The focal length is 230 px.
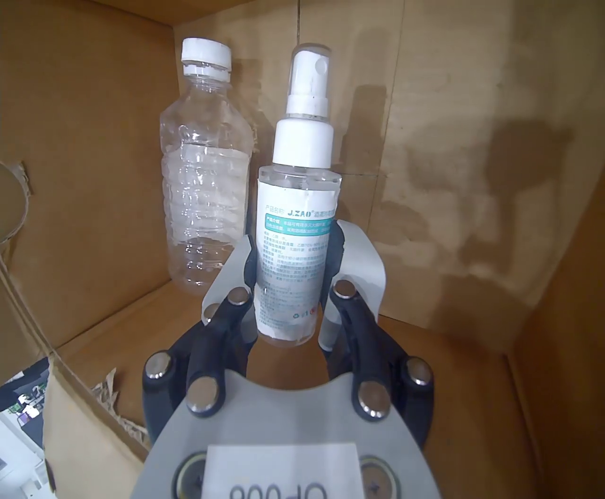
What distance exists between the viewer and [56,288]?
145 millimetres

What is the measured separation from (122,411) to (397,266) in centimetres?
18.8

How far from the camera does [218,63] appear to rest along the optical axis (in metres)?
0.139

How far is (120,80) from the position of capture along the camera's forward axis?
153mm

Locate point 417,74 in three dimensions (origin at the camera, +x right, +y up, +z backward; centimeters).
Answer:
(6.8, 9.0, -11.4)

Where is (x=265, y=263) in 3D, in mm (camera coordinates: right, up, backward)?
(-13, -11, -114)

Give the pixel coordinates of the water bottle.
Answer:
[204,189]

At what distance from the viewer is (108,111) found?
0.151 meters

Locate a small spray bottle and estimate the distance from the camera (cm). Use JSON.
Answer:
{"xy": [295, 221], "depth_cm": 10.1}

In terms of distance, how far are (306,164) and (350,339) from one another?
71 millimetres

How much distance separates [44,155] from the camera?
4.98 inches

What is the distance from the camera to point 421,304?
0.525 ft

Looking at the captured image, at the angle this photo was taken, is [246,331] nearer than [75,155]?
Yes

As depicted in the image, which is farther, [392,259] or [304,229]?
[392,259]

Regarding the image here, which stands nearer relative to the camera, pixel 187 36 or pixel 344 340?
pixel 344 340

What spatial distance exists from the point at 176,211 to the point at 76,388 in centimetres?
12.9

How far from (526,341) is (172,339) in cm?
23.3

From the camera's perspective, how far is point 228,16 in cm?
14.7

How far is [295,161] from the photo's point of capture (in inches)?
3.85
